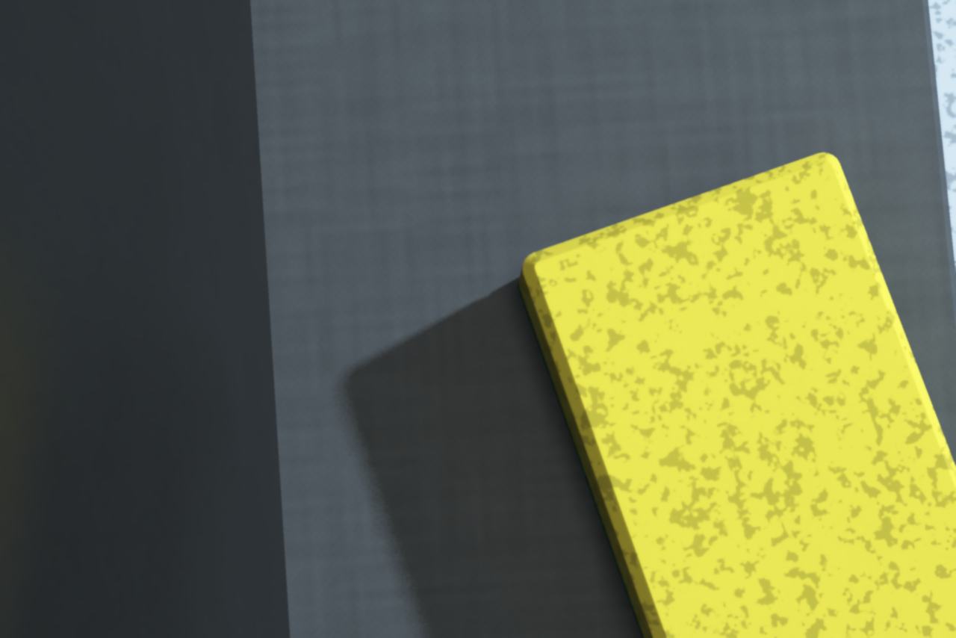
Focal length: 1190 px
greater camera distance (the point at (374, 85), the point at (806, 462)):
The point at (374, 85).
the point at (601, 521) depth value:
22.3cm.
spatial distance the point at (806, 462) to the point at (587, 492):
4.6cm.
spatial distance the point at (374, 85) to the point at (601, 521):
9.6cm.
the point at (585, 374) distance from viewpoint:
20.1cm.
